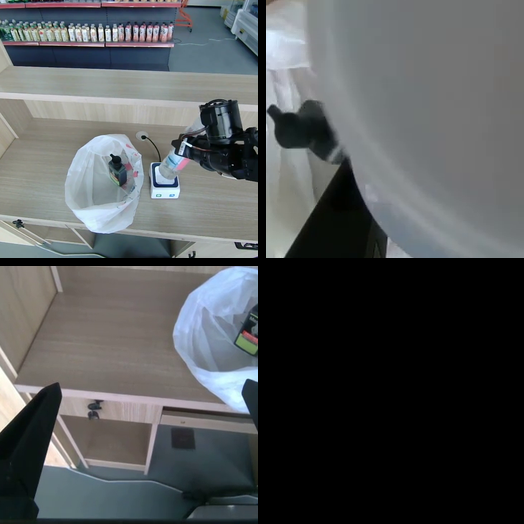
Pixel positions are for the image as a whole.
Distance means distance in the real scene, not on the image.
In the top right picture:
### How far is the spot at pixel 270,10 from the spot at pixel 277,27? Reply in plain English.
My estimate is 2.1 cm.

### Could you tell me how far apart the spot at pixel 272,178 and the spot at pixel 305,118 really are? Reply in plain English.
Roughly 17.4 cm.

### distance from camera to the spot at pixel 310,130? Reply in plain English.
Estimated at 30.5 cm.

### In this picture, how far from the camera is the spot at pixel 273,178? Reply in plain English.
Approximately 44.9 cm.

